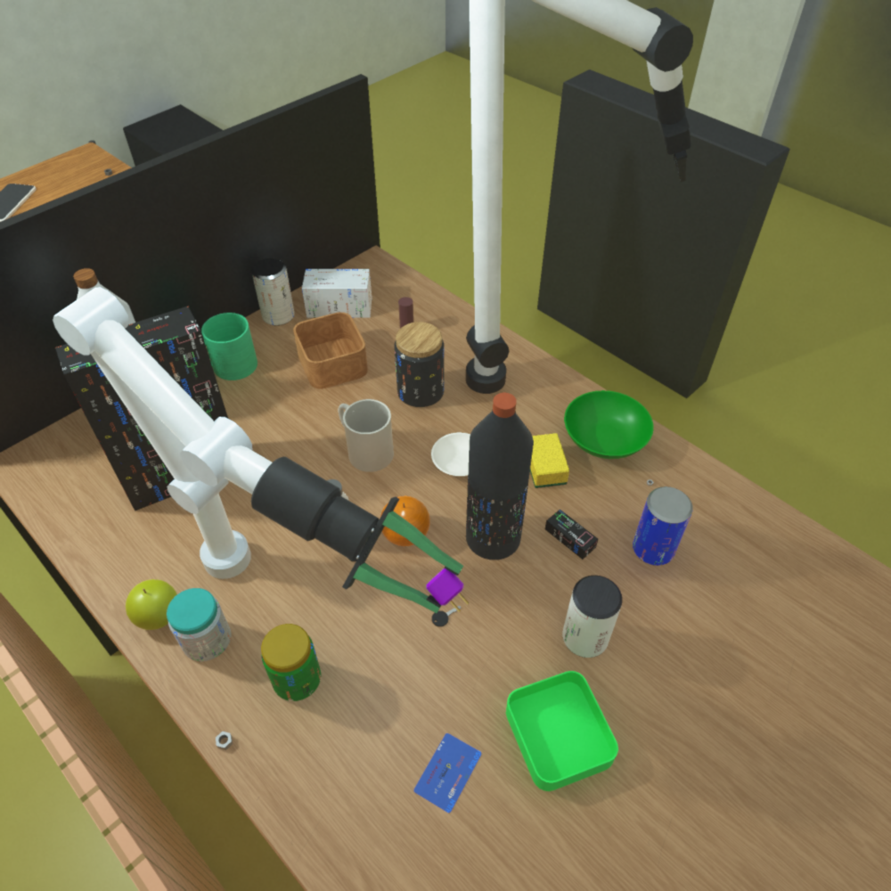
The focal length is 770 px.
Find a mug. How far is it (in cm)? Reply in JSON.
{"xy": [232, 353], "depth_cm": 140.9}
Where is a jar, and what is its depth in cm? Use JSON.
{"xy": [290, 662], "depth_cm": 97.7}
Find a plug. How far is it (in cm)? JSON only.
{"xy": [445, 588], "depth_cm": 83.4}
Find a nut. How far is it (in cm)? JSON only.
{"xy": [227, 743], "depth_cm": 100.4}
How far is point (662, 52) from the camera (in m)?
0.997
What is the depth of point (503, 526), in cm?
113.0
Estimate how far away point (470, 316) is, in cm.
158.1
